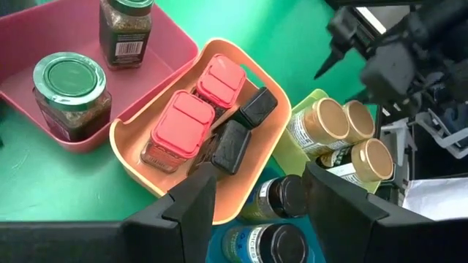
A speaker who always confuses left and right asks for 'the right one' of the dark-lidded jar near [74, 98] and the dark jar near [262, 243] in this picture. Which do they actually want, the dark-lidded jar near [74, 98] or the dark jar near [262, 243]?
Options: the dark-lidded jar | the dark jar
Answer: the dark-lidded jar
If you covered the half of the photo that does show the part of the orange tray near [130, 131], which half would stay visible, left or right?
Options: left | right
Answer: right
